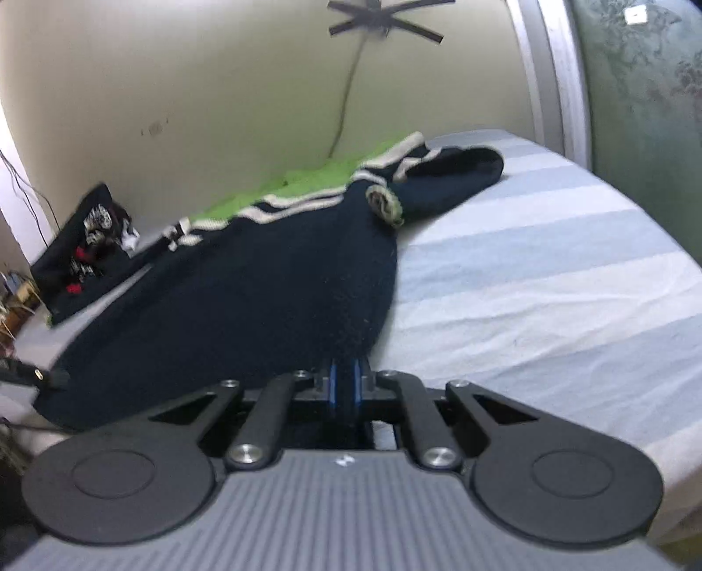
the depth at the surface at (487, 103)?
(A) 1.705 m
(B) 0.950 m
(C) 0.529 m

C

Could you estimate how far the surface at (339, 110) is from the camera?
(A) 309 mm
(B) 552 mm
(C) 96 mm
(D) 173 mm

B

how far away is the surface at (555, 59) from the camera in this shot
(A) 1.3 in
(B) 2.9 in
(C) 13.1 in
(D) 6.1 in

C

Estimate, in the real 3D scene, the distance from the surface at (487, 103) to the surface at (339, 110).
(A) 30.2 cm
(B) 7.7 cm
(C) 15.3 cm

A

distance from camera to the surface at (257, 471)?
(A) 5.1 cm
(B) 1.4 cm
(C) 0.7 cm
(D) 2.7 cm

A

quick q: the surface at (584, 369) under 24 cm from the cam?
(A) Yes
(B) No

A

